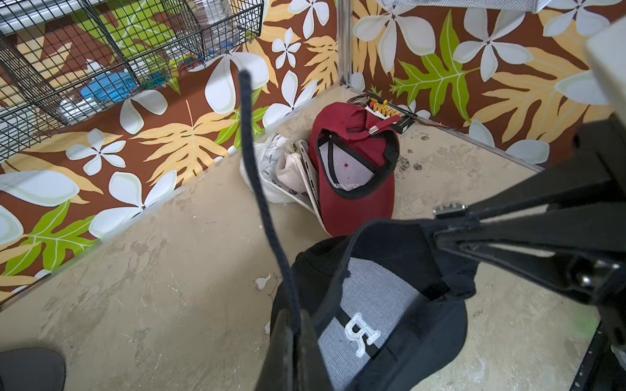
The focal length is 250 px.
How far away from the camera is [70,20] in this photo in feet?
1.162

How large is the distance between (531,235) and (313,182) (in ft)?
1.079

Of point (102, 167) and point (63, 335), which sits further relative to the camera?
point (102, 167)

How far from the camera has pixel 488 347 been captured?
0.371 m

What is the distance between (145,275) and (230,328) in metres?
0.219

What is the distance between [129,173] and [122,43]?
256 millimetres

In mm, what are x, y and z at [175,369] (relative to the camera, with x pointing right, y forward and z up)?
(-215, 382, -254)

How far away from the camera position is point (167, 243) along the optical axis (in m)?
0.518

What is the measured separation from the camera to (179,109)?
1.791ft

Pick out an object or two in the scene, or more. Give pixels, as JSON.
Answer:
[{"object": "strap", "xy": [250, 141]}]

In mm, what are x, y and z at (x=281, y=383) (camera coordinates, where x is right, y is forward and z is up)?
(-8, 64, -44)

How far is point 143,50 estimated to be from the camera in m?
0.440

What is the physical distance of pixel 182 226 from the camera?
0.540 metres

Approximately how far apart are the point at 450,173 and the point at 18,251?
911 millimetres

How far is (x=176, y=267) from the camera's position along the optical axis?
0.483m

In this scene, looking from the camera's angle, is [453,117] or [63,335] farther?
[453,117]

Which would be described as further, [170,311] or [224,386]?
[170,311]

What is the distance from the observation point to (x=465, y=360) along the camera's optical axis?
36.4 centimetres
